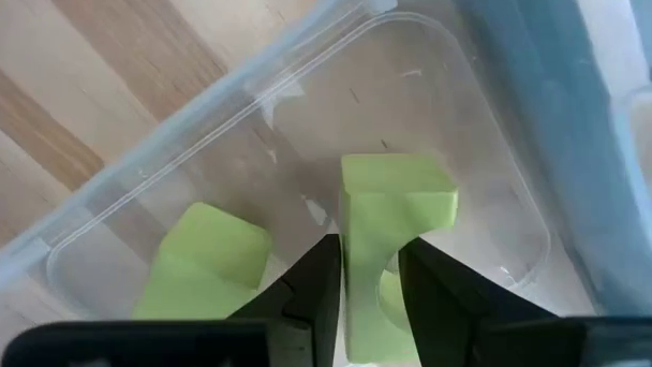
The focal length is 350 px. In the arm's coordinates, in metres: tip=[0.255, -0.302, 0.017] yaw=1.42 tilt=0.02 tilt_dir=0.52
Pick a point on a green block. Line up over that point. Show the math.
Green block: at (401, 191)
Spot straight below the gripper: (374, 246)
Gap right in the picture ≈ 0.004 m
Gap up in the picture ≈ 0.025 m
Picture right, in the arm's axes = (cos(yaw), sin(yaw)) = (cos(1.42), sin(1.42)) = (0.150, 0.989)
Picture up, in the arm's axes = (-sin(yaw), cos(yaw)) = (-0.989, 0.150)
Move = gap right × picture right + gap up × picture up = 0.004 × (0.150, 0.989) + 0.025 × (-0.989, 0.150) = (-0.024, 0.008) m
New position = tip + move = (0.255, -0.302) + (-0.024, 0.008) = (0.231, -0.294) m
Length of the move = √((-0.024)² + 0.008²) = 0.025 m
Lined up already (within 0.02 m)? 0.025 ≥ 0.02, so no
